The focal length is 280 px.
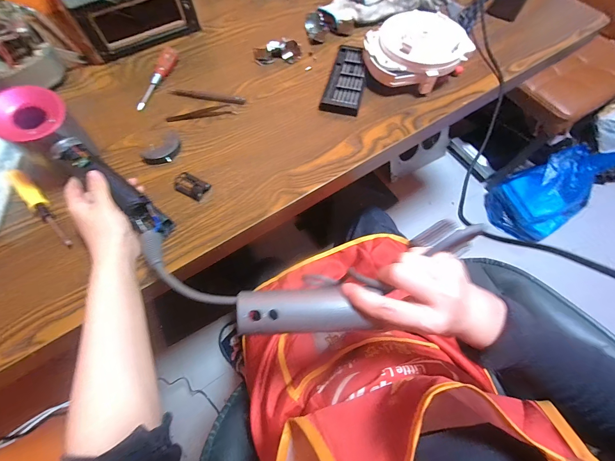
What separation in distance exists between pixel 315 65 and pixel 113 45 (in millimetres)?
356

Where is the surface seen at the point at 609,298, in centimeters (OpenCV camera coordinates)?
(117.0, 26.4, 107.6)

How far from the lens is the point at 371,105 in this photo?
1.516ft

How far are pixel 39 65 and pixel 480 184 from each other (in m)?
1.477

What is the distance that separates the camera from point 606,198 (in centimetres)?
128.4

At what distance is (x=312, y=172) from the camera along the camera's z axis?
0.406 m

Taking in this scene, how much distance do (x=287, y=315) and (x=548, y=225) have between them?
49.75 inches

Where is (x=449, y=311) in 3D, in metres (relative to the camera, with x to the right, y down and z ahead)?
(0.110, 0.062, 0.215)

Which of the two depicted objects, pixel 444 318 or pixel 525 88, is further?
pixel 525 88

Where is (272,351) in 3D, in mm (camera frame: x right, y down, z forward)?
(-64, 220, 503)

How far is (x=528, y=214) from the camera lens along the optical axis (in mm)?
1072

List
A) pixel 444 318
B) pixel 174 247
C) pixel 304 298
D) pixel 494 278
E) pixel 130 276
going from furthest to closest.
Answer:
pixel 494 278 > pixel 174 247 > pixel 130 276 > pixel 304 298 > pixel 444 318

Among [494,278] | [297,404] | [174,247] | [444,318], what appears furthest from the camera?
[494,278]

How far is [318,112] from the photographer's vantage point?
45.6cm

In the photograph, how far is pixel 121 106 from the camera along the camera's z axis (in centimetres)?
45.3

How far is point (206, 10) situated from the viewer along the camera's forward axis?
1.949 feet

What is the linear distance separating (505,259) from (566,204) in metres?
0.302

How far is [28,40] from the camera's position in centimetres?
44.3

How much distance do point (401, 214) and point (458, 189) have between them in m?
0.290

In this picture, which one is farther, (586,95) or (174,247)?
(586,95)

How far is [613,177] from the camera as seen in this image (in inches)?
49.02

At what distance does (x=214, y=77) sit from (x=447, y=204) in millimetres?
1097
